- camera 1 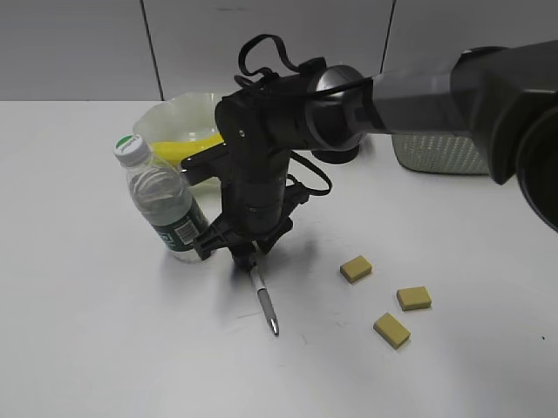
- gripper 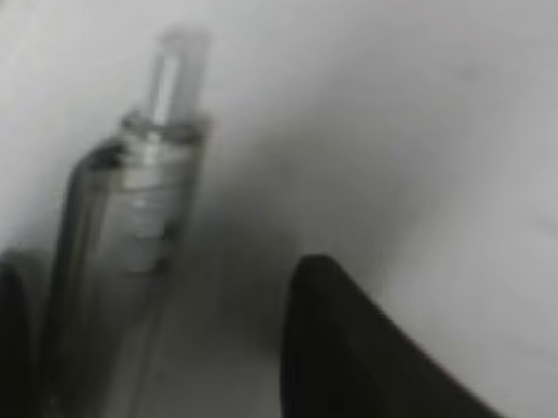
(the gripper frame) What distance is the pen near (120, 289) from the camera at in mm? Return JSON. {"result_mm": 105}
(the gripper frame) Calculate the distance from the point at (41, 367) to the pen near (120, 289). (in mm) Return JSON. {"result_mm": 18}
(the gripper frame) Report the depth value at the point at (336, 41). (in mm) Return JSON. {"result_mm": 108}
